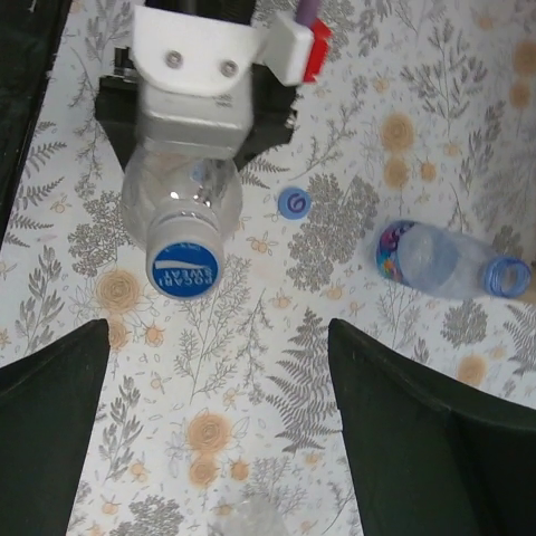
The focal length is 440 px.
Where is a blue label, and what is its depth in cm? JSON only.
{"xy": [184, 270], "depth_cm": 16.4}
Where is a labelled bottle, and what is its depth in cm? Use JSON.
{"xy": [442, 262], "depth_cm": 35.6}
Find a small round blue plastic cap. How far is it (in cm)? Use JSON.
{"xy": [294, 200], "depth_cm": 42.9}
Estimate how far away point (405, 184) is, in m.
0.464
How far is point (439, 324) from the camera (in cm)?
49.3
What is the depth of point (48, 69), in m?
0.380
